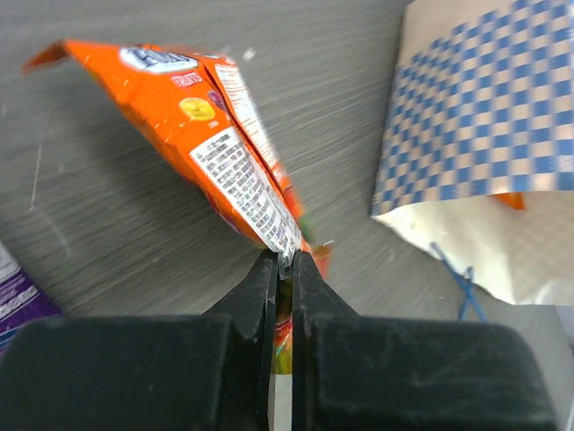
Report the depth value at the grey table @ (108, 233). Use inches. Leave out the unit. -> 7
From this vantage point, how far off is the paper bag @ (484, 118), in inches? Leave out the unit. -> 10
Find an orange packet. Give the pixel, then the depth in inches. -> (207, 135), 5 inches
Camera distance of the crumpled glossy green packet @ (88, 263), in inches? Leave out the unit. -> not in frame
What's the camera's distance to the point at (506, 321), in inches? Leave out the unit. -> 17
